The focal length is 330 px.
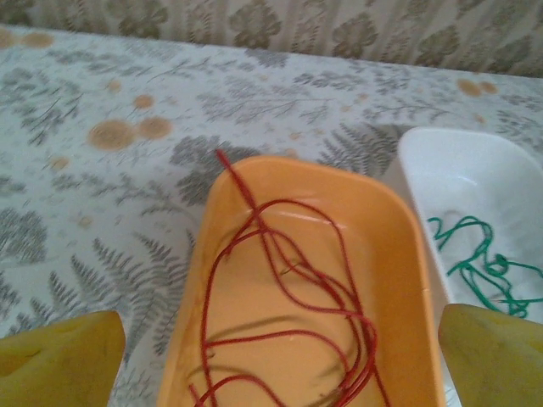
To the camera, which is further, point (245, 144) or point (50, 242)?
point (245, 144)

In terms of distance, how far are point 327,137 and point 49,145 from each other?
27.9cm

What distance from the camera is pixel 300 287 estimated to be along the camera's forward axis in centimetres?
27.6

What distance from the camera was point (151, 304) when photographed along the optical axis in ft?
0.815

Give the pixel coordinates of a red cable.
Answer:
[289, 280]

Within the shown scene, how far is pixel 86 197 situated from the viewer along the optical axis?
0.281m

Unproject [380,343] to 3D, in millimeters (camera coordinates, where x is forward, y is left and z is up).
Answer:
(259, -84, -110)

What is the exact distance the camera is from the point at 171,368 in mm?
173

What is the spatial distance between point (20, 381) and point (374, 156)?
1.209 feet

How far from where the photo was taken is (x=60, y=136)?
1.001 feet

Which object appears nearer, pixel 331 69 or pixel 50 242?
pixel 50 242

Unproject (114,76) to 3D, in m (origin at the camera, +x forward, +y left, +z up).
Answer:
(0.357, 0.174, 0.139)

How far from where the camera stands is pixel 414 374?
0.216 m

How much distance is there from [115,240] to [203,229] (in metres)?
0.097

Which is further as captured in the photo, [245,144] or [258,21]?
[258,21]

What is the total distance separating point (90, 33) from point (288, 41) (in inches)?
9.81

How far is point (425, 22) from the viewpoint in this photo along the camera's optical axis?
1.497 feet

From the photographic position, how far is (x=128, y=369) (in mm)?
224
